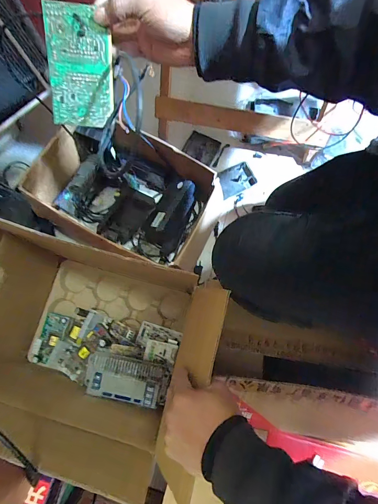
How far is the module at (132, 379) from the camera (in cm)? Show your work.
Edge pixels: (85, 370), (167, 389)
True size ~ 18.0 cm
Size in pixels = sqrt((167 - 85)**2 + (389 - 370)**2) = 84 px
Focal length ~ 300 px
Depth = focal length * true size / size in pixels = 300 * 18.0 / 84 = 64.3 cm
